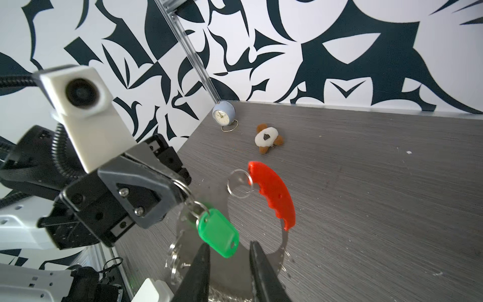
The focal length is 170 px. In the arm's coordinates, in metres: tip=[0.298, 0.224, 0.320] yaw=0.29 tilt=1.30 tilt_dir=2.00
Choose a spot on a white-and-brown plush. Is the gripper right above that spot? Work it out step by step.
White-and-brown plush: pixel (269, 138)
Going straight down, the gripper lands: below the picture
Offset right in the picture ≈ 0.008 m
Offset up in the picture ≈ 0.366 m
Picture right, in the arm's axes = (cos(yaw), sin(yaw)) = (cos(0.29), sin(0.29)) = (0.958, 0.286)
Picture up, in the arm's axes = (-sin(yaw), cos(yaw)) = (-0.286, 0.958)
Move = offset right · picture right + offset up · picture up = 0.008 · (0.958, 0.286) + 0.366 · (-0.286, 0.958) = (-0.097, 0.353) m
Goal = tip + move = (0.298, 0.224) + (-0.097, 0.353) = (0.201, 0.577) m
Distance to move = √((-0.097)² + 0.353²) = 0.366 m
Lined up (within 0.02 m)? 0.366 ≥ 0.02, so no
